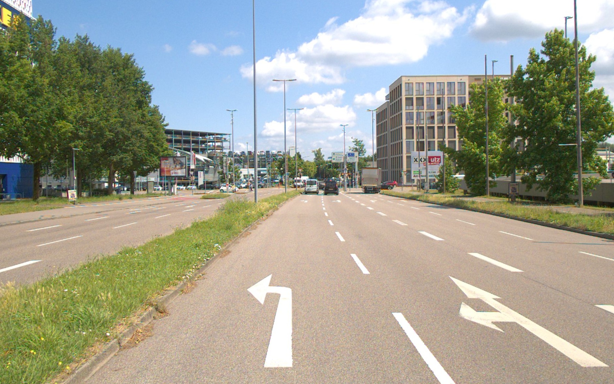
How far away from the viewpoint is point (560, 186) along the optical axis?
35.0 m

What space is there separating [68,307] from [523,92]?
3408cm

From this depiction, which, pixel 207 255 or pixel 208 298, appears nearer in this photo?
pixel 208 298

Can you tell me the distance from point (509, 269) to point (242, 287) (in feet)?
17.4

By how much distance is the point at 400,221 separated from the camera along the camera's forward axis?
974 inches

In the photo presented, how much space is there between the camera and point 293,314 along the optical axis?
703cm

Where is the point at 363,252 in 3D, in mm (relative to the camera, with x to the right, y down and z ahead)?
(1338, 1359, 13295)

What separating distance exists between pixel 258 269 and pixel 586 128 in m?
29.9

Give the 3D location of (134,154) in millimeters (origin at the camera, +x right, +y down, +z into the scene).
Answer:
(-23782, -4923, 77921)

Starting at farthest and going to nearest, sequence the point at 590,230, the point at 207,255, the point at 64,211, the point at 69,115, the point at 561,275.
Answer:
the point at 69,115, the point at 64,211, the point at 590,230, the point at 207,255, the point at 561,275

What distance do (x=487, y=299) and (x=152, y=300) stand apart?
176 inches

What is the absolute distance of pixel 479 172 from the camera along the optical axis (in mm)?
51048

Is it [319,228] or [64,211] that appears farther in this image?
[64,211]

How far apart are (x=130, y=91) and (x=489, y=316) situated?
73598mm

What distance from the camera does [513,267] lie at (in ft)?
36.1

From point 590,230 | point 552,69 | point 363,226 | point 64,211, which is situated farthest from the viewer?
point 64,211

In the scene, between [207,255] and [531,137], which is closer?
[207,255]

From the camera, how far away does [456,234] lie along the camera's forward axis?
18352 mm

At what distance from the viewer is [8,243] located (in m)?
17.9

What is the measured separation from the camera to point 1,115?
140ft

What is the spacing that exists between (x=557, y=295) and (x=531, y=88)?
30.3 meters

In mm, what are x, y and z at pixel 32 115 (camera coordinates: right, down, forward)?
(-21426, -5702, 44246)

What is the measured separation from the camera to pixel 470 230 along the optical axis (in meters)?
19.8
